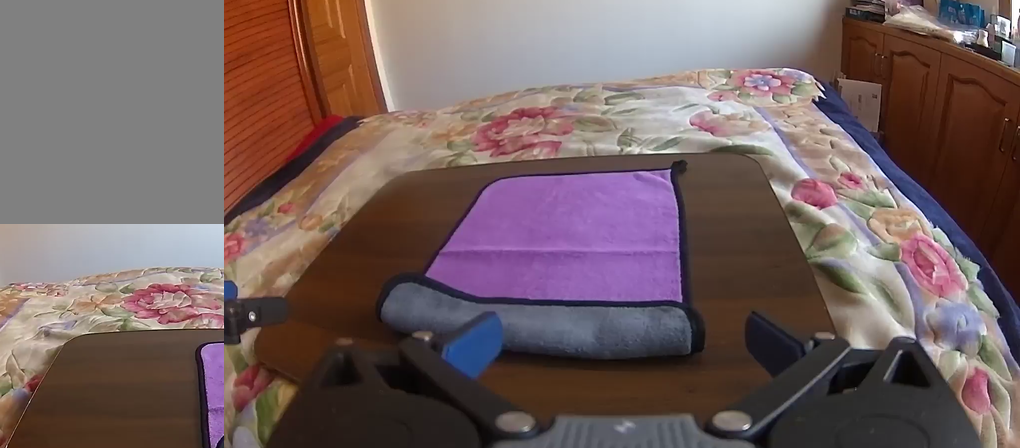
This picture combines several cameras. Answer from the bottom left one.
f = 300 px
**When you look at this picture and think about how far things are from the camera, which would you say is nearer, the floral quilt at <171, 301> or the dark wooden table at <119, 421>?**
the dark wooden table

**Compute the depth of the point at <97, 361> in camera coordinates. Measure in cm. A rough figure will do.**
51 cm

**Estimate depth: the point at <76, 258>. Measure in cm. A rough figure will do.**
178 cm

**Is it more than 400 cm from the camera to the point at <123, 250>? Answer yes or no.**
no

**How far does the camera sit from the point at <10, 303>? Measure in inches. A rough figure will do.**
34 in

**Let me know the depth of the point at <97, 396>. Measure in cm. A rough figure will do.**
42 cm

